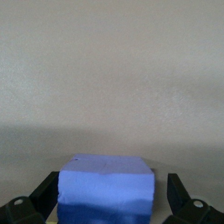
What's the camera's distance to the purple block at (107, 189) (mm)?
111 mm
